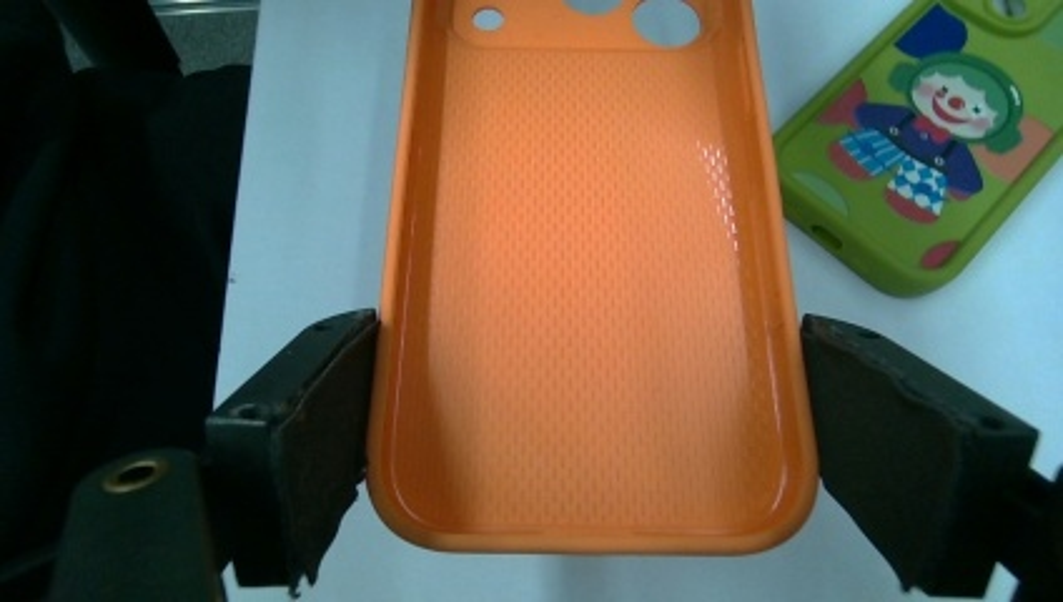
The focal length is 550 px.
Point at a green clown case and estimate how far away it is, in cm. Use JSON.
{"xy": [928, 139], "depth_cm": 19.0}
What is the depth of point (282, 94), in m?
0.219
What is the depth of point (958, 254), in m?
0.173
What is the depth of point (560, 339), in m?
0.091
